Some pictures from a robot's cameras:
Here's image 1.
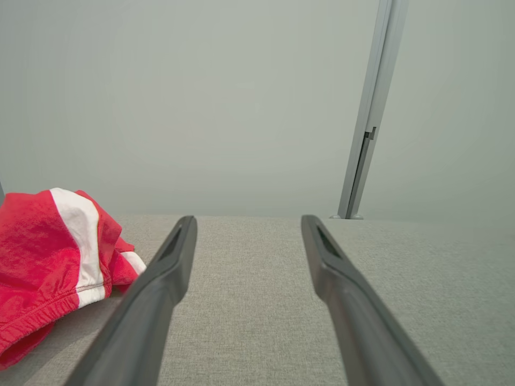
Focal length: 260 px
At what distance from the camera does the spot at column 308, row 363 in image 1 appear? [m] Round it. 0.22
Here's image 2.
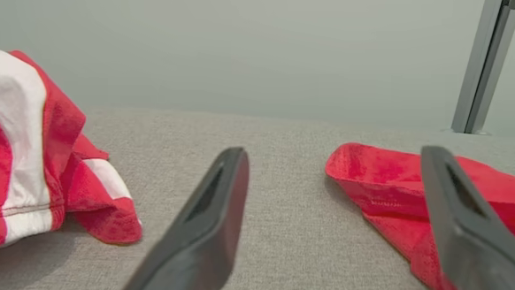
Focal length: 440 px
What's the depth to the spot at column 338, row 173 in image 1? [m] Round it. 0.75
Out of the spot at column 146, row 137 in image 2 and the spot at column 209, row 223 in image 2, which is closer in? spot at column 209, row 223 in image 2
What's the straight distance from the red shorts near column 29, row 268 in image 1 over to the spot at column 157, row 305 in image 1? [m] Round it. 0.24
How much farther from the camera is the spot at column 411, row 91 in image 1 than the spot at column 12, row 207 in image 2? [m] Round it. 0.42
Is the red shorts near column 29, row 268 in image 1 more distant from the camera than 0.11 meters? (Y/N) Y
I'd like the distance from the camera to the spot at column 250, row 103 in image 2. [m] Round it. 0.75
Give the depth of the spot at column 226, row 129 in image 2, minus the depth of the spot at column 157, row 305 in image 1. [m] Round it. 0.38
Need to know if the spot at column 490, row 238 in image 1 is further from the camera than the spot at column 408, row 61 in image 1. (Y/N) N
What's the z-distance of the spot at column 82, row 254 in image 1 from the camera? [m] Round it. 0.25
